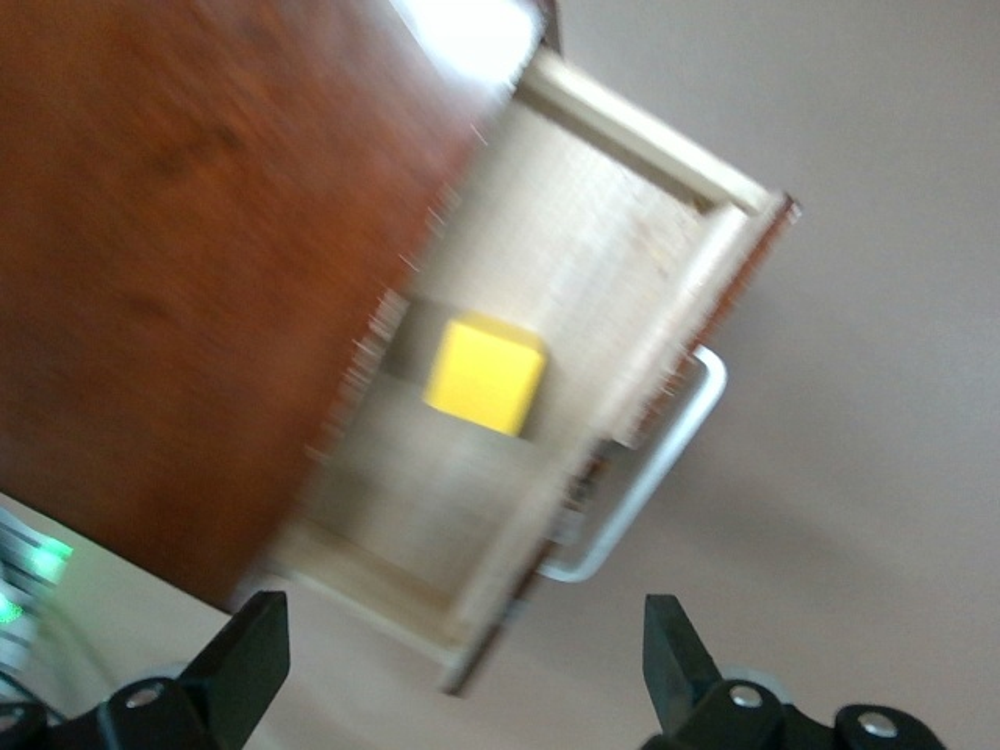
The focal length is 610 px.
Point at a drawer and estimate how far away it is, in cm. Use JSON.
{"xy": [391, 516], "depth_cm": 39.8}
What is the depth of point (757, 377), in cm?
47.2
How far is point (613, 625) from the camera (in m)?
0.538
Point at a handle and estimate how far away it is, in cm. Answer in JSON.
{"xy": [655, 469], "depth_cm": 35.0}
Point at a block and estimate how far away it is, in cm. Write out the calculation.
Pixel: (486, 377)
Endpoints: (437, 354), (537, 390)
Span in the image = sqrt((537 - 437)**2 + (390 - 354)**2) = 106 px
Physical span ~ 5.7 cm
Depth = focal length * physical span / span in the image = 610 * 5.7 / 106 = 32.8 cm
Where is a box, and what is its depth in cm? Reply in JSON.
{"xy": [172, 233], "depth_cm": 28.0}
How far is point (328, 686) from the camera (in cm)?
58.3
